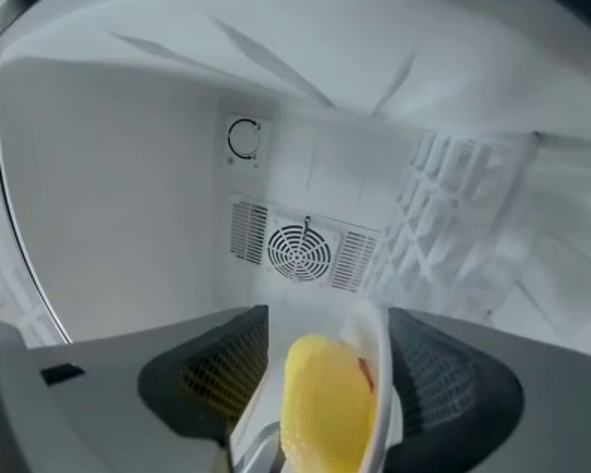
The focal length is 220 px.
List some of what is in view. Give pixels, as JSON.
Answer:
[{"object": "small white plate", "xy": [369, 337]}, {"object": "wire shelf", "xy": [451, 188]}]

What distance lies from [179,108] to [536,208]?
0.379m

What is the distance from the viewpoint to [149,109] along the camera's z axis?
15.1cm

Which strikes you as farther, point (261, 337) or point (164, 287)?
point (164, 287)

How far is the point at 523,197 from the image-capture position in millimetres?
173

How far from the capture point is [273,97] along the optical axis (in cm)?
20.4

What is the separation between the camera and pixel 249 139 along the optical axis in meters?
0.236

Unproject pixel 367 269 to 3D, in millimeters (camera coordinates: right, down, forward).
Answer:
(89, 43, 275)

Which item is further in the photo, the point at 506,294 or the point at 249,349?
the point at 506,294

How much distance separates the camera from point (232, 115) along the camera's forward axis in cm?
22.6

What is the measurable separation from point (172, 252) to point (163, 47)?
0.237m

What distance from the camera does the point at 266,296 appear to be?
338mm

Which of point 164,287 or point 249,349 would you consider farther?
point 164,287

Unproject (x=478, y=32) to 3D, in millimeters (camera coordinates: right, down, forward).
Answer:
(26, -29, 18)

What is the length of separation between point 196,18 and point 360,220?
23.5 cm

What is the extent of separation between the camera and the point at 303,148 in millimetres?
226

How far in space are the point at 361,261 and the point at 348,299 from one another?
0.064m

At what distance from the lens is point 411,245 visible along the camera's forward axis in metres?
0.137
